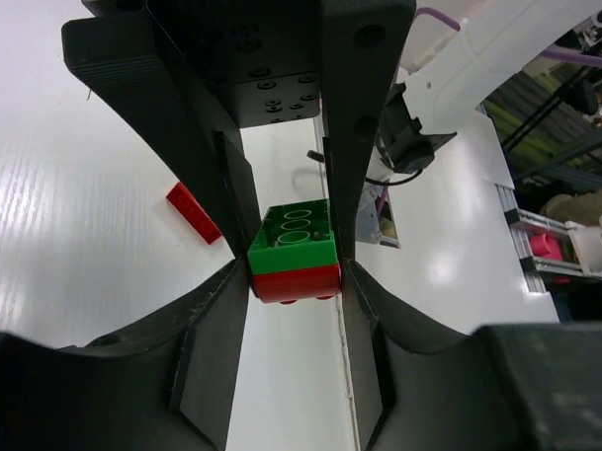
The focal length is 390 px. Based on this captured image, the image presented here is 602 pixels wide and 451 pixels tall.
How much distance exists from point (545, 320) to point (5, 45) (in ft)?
3.00

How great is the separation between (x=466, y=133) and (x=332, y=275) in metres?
0.82

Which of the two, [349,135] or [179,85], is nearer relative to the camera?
[179,85]

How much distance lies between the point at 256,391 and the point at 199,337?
0.30 meters

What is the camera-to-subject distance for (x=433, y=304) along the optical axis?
1.825 ft

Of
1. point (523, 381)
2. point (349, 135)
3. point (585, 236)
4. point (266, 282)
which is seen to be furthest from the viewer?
point (585, 236)

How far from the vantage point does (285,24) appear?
10.7cm

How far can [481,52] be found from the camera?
1.058ft

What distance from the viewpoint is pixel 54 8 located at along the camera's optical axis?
37.9 cm

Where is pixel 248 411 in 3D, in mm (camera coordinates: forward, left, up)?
(348, 47, -166)

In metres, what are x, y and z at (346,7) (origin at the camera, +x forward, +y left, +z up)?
(0.085, -0.010, 0.049)

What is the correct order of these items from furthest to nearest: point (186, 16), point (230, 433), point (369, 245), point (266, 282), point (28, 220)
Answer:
point (369, 245) > point (230, 433) > point (28, 220) > point (266, 282) > point (186, 16)

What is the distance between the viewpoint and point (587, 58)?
12.82 inches

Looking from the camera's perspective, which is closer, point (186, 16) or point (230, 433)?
point (186, 16)

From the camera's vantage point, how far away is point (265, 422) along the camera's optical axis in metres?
0.35

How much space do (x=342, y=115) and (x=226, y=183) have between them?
0.05 metres

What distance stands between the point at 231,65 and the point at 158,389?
9.9 centimetres

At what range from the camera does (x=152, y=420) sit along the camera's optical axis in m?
0.06

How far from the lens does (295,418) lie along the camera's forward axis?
371 mm

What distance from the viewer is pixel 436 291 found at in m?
0.57

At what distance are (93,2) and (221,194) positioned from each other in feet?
0.22

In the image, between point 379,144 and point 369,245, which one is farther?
point 369,245

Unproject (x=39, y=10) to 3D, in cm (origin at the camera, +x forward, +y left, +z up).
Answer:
(36.8, 24.8, 20.4)
